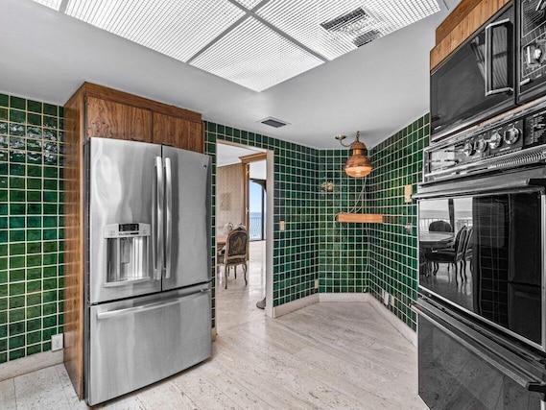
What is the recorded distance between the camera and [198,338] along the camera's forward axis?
250 centimetres

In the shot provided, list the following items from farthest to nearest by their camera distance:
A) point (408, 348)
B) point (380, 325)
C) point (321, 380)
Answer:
point (380, 325), point (408, 348), point (321, 380)

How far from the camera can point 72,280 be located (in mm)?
2307

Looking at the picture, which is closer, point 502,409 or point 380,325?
point 502,409

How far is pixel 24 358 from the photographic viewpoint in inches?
93.8

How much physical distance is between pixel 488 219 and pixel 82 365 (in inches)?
100

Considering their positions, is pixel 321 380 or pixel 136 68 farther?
pixel 321 380

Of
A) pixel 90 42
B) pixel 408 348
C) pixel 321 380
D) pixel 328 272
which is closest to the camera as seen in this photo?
pixel 90 42

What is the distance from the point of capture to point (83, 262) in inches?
83.1

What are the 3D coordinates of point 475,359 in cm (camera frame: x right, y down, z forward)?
(74, 56, 111)

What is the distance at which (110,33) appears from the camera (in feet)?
5.03

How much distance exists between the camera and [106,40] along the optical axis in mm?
1609

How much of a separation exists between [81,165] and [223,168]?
5.42 metres

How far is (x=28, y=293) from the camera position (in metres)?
2.42

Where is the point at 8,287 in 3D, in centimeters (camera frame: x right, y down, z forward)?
(-207, 64, 233)

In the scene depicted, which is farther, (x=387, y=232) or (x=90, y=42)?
(x=387, y=232)

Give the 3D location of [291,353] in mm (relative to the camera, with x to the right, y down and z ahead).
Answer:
(168, 1380, 2808)

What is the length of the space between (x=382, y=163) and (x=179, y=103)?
2.60m

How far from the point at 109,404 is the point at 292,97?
2607mm

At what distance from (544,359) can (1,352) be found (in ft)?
10.7

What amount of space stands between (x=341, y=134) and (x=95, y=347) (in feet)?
10.3

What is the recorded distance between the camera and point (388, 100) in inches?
99.5

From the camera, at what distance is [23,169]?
2.39 metres
